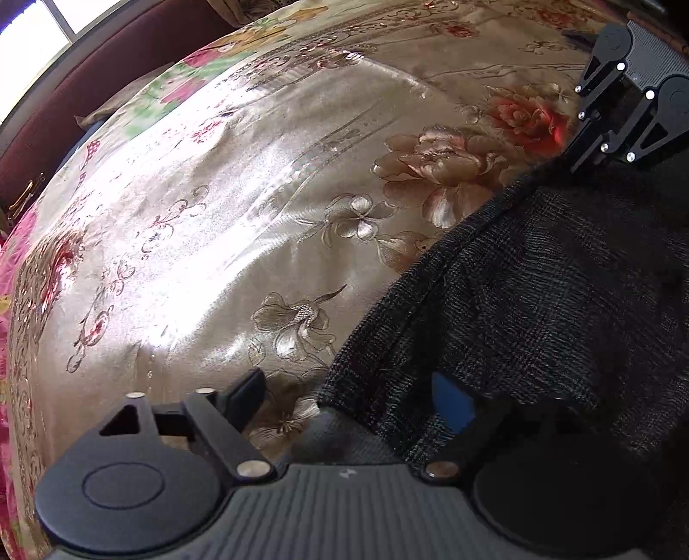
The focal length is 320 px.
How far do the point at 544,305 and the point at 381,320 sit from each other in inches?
3.45

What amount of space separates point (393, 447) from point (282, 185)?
20.5 cm

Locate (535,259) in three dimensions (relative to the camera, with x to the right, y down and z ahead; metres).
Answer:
(0.108, -0.023, 0.161)

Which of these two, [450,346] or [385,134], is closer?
[450,346]

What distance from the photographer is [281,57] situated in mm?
397

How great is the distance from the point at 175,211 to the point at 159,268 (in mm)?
69

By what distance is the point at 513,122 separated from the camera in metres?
0.226

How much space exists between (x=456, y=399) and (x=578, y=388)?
6.8cm

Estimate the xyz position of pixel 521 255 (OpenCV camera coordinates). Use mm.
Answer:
(100, -25, 166)

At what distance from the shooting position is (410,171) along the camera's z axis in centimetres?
22.1

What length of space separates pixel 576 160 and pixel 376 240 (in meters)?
0.176

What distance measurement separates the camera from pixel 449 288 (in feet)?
0.543

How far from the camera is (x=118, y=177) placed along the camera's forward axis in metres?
0.359

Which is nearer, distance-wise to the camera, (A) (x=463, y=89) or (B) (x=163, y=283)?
(B) (x=163, y=283)

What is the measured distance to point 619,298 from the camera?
13.1 centimetres

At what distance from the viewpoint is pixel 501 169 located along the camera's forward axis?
205mm

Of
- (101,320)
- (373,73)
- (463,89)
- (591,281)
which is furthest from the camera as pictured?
(373,73)

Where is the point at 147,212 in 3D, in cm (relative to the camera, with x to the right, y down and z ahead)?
(-20.8, -9.0, 27.9)

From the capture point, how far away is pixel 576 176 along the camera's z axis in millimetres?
188

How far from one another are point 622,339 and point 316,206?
0.211m

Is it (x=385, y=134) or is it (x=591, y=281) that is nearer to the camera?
(x=591, y=281)

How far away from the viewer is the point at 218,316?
7.49 inches

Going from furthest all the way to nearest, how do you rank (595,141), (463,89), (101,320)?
1. (463,89)
2. (101,320)
3. (595,141)
